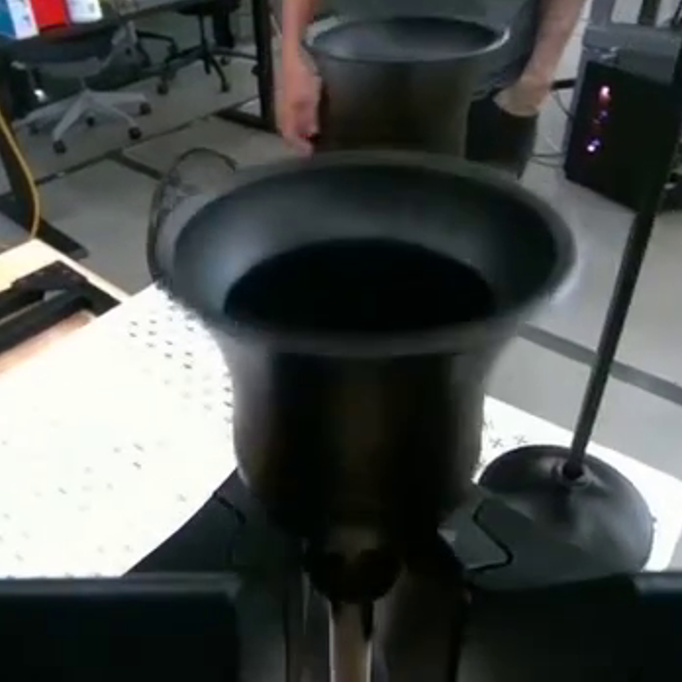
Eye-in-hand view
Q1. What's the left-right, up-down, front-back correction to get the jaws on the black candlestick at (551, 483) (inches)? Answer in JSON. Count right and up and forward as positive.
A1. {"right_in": 3.8, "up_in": -3.5, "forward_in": 4.7}

